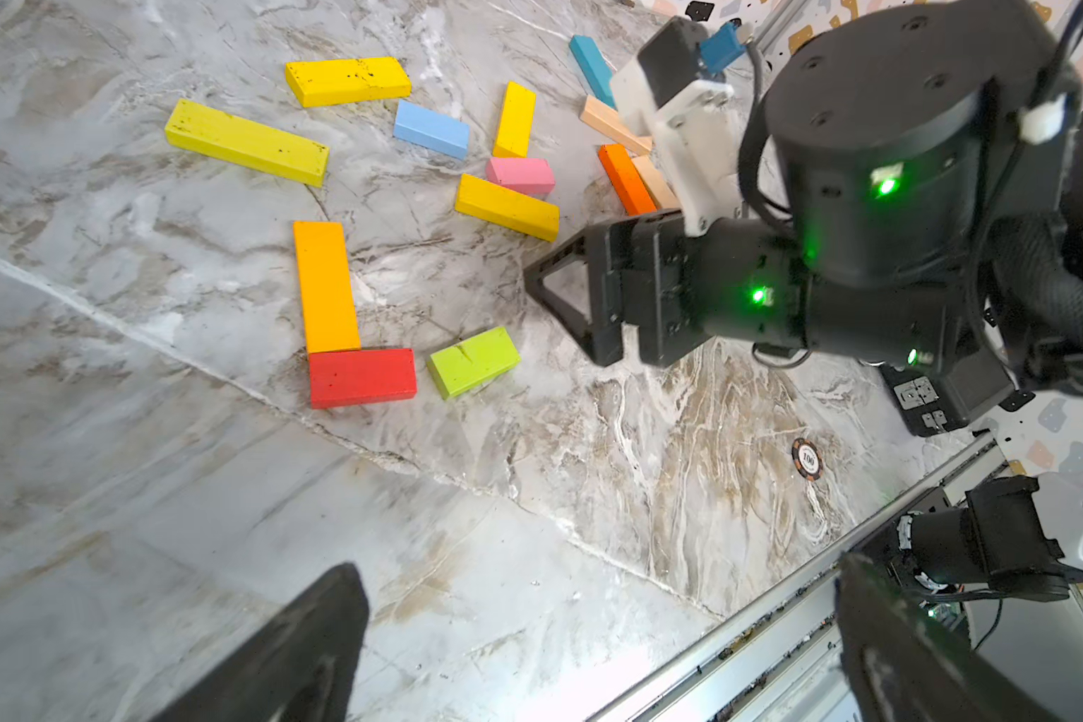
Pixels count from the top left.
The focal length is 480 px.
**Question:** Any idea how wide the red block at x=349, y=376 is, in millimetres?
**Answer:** 32

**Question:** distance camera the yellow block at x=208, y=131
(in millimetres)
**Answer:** 317

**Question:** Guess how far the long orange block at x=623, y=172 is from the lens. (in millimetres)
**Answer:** 503

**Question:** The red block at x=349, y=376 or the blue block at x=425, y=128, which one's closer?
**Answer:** red block

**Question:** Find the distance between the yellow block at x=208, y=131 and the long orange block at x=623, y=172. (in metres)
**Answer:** 0.342

